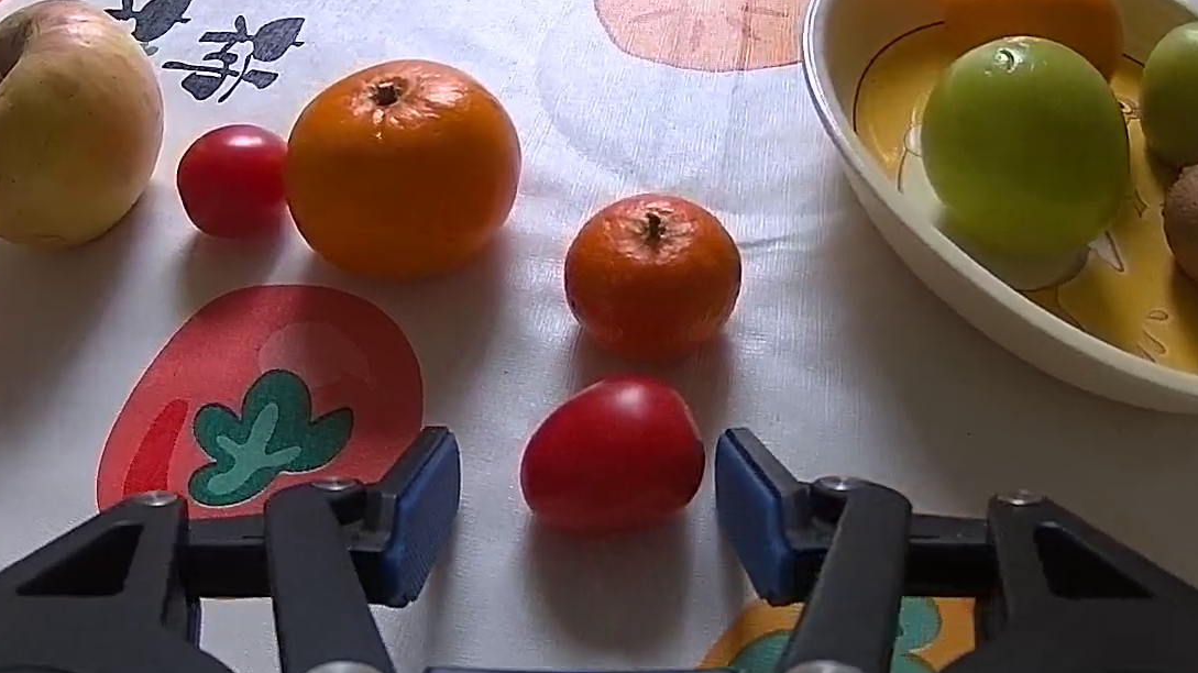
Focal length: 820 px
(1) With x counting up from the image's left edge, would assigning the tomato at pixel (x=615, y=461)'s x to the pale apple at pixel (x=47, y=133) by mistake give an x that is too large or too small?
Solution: Too large.
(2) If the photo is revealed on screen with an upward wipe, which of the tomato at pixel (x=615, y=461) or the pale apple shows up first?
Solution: The tomato.
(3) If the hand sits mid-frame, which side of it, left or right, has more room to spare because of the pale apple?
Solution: Right.
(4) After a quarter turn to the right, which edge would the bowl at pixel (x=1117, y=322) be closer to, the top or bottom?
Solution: Bottom.
